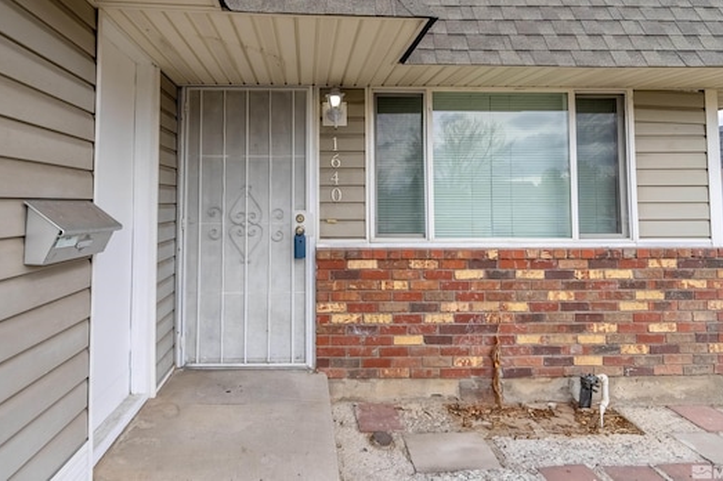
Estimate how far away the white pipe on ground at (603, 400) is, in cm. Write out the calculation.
Edges: (600, 373), (603, 427)
True size: about 39.7 cm
Size in pixels = sqrt((603 - 600)^2 + (427 - 373)^2) = 54 px
Focal length: about 440 px
Distance from the camera = focal length * true size / size in pixels = 440 * 39.7 / 54 = 323.5 cm
